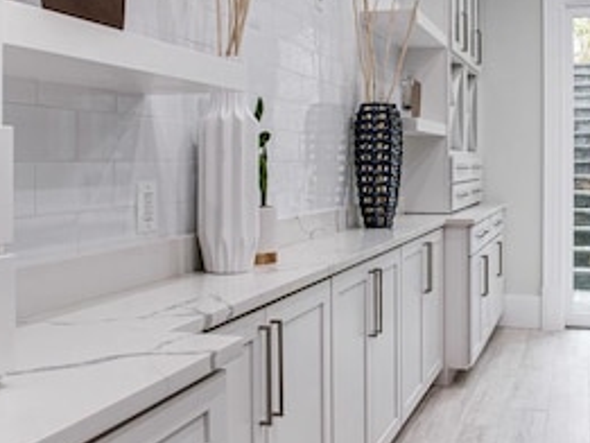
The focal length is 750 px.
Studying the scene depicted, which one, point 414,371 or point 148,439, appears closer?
point 148,439

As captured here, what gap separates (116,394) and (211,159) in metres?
1.01

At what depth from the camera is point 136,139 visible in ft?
5.87

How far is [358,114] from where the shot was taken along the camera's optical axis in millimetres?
3220

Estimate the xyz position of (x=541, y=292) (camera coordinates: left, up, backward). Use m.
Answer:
(-1.70, -0.49, -5.05)

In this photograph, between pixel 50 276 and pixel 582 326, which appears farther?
pixel 582 326

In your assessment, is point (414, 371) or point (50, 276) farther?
point (414, 371)

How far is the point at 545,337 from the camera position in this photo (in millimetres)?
4789

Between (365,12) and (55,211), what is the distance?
205 centimetres

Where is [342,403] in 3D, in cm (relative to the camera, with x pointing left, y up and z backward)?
(-14, -51, -217)

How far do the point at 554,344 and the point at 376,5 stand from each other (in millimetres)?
2425

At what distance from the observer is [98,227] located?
1.68 metres

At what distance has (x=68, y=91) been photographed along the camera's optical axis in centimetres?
159

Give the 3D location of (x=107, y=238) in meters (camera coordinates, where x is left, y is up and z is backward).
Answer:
(0.41, -0.03, -1.71)

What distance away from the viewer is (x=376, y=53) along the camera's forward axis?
145 inches

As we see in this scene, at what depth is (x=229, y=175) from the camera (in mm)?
1903

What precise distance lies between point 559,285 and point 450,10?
6.96ft

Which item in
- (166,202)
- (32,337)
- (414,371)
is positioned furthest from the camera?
(414,371)

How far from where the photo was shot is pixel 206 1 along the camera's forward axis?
2.06 meters

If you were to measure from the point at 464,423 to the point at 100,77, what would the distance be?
2326 millimetres

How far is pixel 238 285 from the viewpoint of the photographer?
1.72 m

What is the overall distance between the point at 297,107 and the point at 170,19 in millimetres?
852

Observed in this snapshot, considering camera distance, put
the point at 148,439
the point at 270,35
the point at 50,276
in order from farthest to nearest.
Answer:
1. the point at 270,35
2. the point at 50,276
3. the point at 148,439
